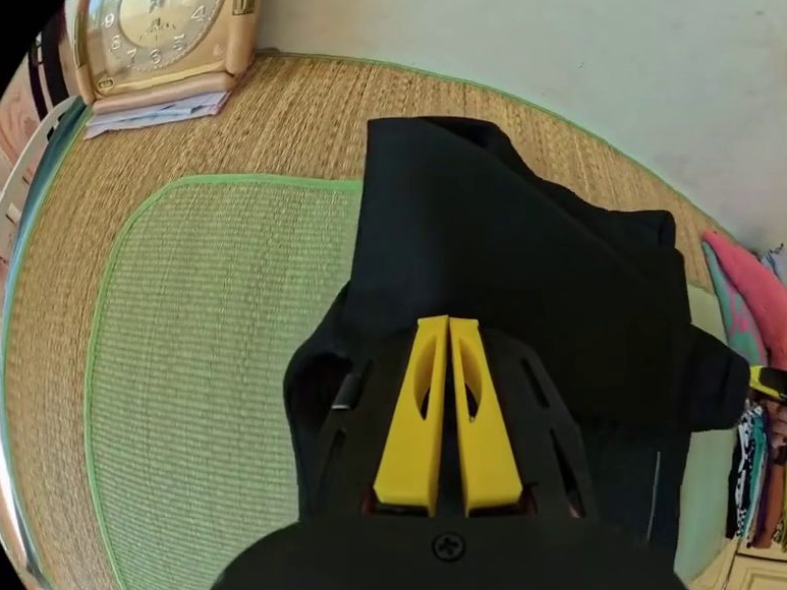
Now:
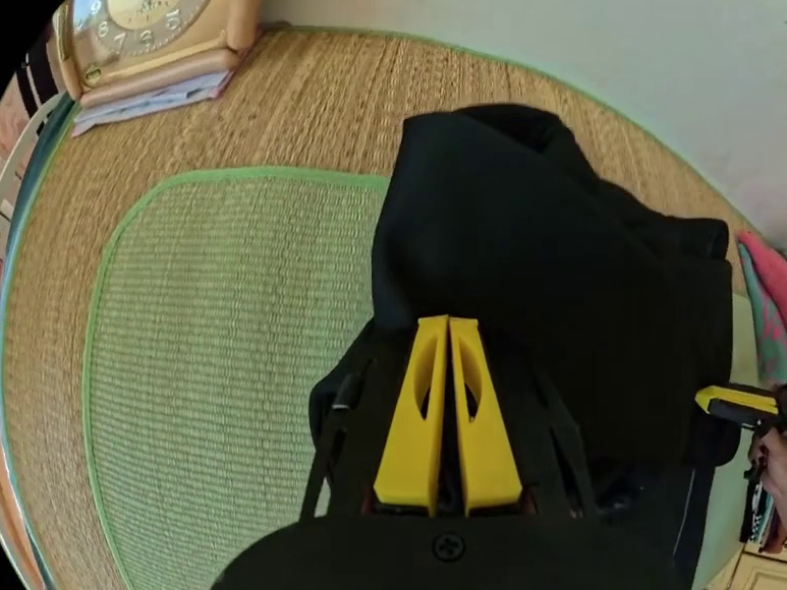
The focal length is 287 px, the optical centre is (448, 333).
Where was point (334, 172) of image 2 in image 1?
[310, 178]
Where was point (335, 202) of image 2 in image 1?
[310, 202]
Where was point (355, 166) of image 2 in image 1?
[328, 173]
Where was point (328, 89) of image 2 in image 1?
[308, 110]
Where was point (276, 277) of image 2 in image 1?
[261, 261]
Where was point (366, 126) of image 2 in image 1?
[338, 141]
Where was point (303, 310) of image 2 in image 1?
[281, 285]
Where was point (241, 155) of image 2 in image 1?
[236, 163]
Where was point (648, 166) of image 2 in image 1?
[598, 169]
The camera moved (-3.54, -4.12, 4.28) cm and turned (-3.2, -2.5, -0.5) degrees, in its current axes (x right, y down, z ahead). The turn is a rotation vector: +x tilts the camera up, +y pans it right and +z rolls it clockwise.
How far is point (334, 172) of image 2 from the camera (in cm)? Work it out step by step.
In image 1: (310, 178)
Lens distortion: too large to triangulate
Estimated depth ≈ 21.1 cm
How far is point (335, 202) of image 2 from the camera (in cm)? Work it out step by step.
In image 1: (310, 202)
Lens distortion: too large to triangulate
Estimated depth ≈ 20.9 cm
